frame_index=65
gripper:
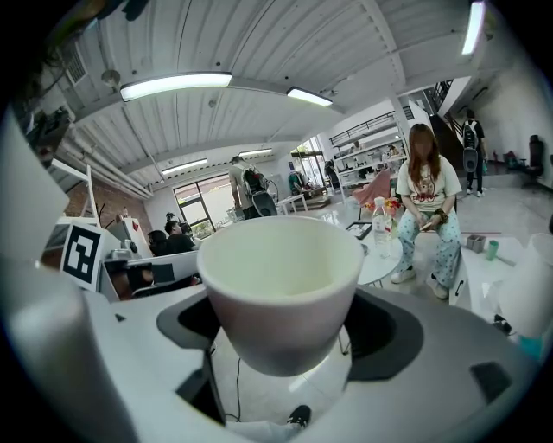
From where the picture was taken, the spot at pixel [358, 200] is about 229 cm away.
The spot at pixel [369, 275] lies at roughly 37 cm from the camera.
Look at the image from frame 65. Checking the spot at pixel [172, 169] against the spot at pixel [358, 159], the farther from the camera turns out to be the spot at pixel [358, 159].
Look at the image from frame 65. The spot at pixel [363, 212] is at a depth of 268 cm.
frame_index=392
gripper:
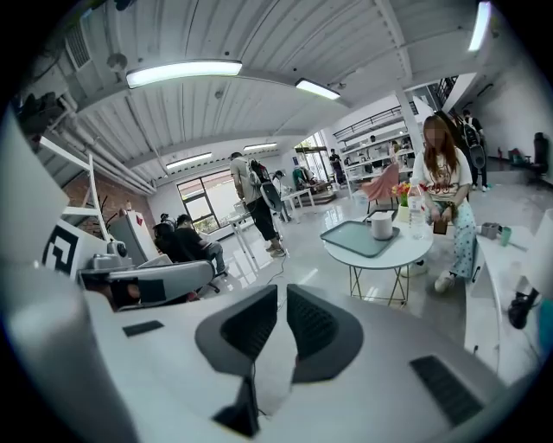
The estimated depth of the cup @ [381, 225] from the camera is 43 cm.
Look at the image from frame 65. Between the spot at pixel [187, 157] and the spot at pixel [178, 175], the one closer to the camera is the spot at pixel [187, 157].
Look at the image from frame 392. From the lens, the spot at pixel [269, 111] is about 257 cm away.
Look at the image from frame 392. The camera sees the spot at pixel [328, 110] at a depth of 308 cm.
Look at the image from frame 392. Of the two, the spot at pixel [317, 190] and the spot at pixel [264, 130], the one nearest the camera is the spot at pixel [264, 130].
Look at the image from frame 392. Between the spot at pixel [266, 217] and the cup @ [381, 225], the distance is 153 cm.
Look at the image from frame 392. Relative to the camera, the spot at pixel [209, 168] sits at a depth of 425 cm.
